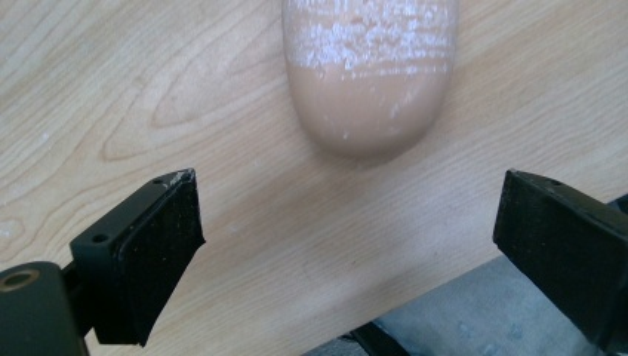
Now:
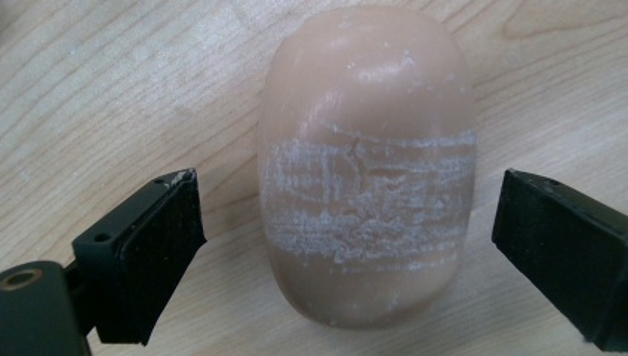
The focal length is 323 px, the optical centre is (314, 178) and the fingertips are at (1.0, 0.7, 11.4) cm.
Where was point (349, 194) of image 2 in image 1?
[355, 5]
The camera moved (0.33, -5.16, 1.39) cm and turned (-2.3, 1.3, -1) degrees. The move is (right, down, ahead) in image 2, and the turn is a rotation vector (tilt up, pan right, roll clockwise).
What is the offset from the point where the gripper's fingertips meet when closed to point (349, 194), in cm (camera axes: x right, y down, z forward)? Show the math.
Match in image 1: (355, 5)
Lens distortion: small
With the camera's turn undone = (355, 5) rotated by (2.3, -1.3, 1) degrees = (352, -11)
Shift in y = -11 − 194 = -205 px
Pixels from centre = -11 − 178 = -189 px
Depth = (focal length × move down − pixels from centre × move ahead) ÷ shift = (323 × (-5.16) − (-189) × 1.39) ÷ (-205) = (-1666.68 − (-262.71)) ÷ (-205) = -1403.97 ÷ (-205) = 6.8 cm
Right of the camera = (x − centre x) × depth ÷ focal length = (349 − 314) × 6.8 ÷ 323 = 0.7 cm
Down from the camera = (y − centre y) × depth ÷ focal length = (194 − 178) × 6.8 ÷ 323 = 0.3 cm
Offset = (right, down, depth) − fingertips = (0.7, 0.3, 6.8) − (1.0, 0.7, 11.4) = (-0.3, -0.4, -4.6) cm
If I closed now, would that point be between the fingertips? maybe
